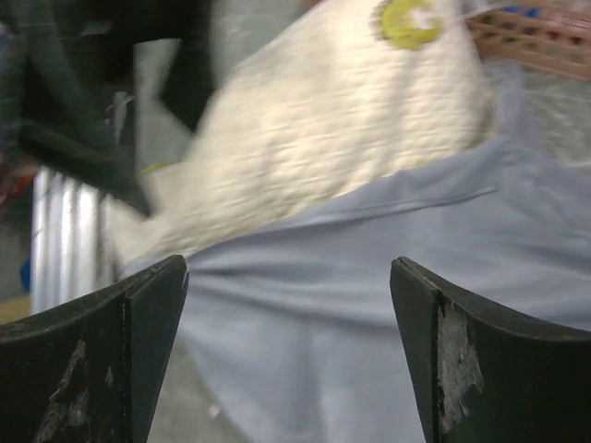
farther from camera: the pillowcase at (369,314) or the surface at (475,374)?
(A) the pillowcase at (369,314)
(B) the surface at (475,374)
Answer:
A
how far past the surface at (33,408) is the surface at (314,125), depth-wise
(A) 19cm
(B) 28cm
Answer:
A
Is the pillow at (323,120) out past 50cm from the camera?
(A) Yes
(B) No
Answer:
B
What's the z-distance of the surface at (433,42) from the camera?
(A) 29cm
(B) 16cm
Answer:
A
